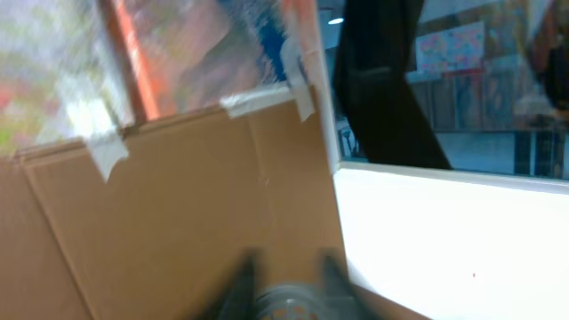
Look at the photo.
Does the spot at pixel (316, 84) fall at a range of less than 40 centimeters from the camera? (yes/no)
No.
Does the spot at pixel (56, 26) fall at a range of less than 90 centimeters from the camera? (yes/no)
Yes.
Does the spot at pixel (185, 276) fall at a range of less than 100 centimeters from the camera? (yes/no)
Yes.
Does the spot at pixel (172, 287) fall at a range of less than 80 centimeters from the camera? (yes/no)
Yes.
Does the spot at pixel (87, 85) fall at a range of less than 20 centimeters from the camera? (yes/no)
No.
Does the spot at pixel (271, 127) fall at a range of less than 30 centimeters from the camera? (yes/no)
No.
